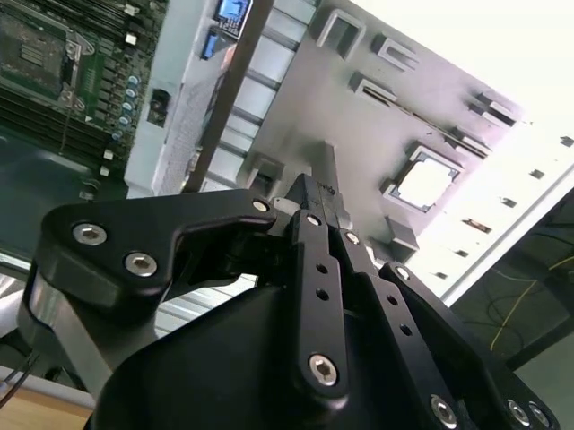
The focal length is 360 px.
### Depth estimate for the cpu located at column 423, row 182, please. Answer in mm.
Approximately 360 millimeters

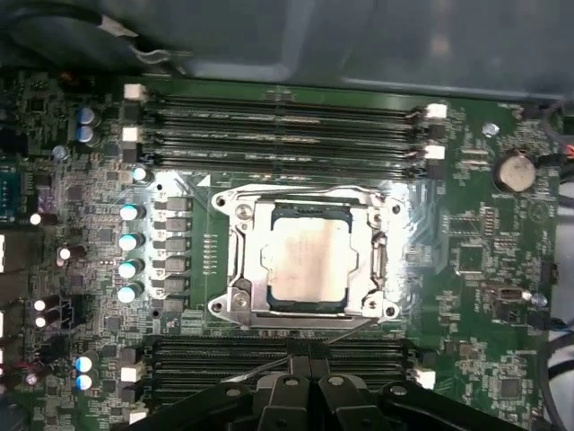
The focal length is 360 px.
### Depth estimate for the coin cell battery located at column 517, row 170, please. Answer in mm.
Approximately 194 millimeters

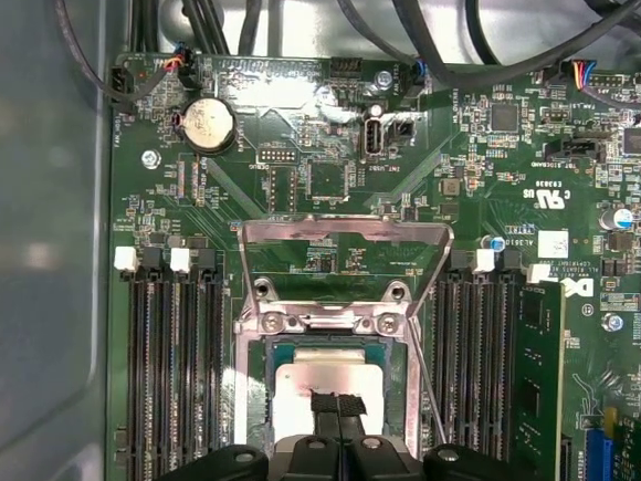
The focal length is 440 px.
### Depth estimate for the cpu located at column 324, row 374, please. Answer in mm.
Approximately 173 millimeters

